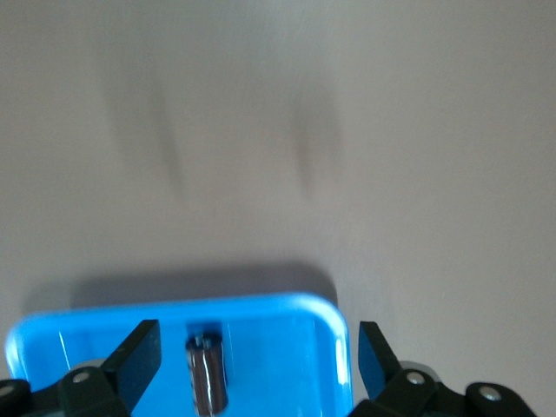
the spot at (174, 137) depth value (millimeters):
247
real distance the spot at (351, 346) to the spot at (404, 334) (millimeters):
45
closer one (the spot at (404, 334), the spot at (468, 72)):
spot at (468, 72)
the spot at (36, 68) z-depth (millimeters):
238
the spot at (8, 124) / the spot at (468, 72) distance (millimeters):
336
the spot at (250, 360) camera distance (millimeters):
286
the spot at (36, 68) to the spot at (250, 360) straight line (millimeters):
277
